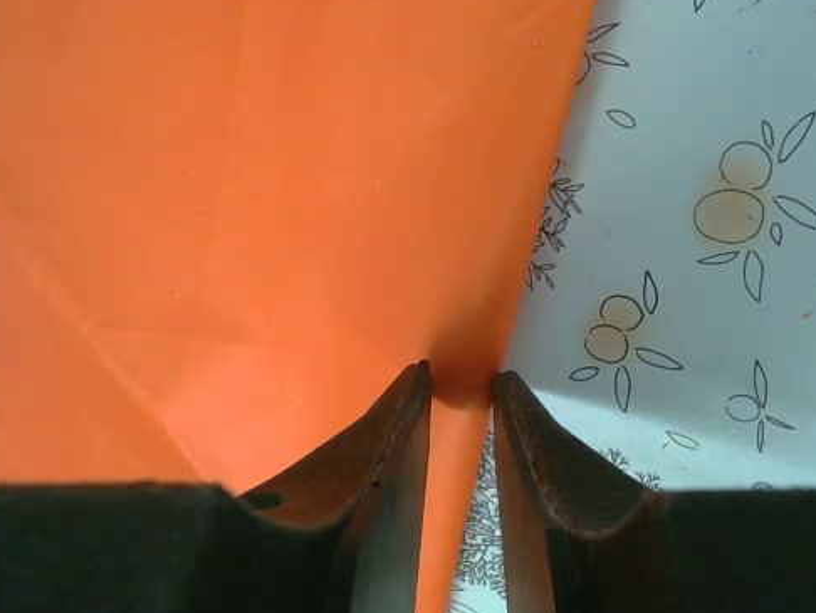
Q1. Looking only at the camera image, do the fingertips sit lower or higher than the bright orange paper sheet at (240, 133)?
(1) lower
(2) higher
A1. 1

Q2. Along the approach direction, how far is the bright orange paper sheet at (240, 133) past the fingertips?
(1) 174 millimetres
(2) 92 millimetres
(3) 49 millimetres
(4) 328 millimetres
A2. 3

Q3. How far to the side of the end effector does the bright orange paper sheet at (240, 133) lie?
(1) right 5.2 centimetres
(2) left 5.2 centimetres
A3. 2

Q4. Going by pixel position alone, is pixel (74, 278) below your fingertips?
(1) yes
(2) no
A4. 2

